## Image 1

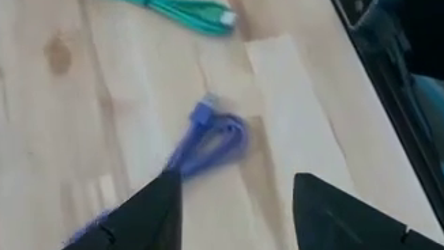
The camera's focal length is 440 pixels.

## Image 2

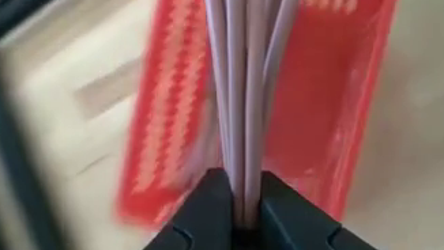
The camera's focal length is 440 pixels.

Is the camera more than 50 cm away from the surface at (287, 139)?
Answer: nope
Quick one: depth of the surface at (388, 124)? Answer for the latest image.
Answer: 25.6 cm
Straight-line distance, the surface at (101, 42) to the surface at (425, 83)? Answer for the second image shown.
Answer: 21.0 cm
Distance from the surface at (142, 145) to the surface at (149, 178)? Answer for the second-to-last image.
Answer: 2.8 cm
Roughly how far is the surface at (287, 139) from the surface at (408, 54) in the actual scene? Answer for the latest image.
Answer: 8.3 cm
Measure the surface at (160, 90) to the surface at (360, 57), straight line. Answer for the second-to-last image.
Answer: 18.1 cm
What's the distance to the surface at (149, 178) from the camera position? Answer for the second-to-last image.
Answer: 33.3 cm
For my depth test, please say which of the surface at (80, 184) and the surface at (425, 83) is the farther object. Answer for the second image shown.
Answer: the surface at (80, 184)
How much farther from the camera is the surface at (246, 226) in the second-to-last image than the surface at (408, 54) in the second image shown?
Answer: 7.4 cm
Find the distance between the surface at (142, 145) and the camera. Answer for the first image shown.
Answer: 34.3 cm
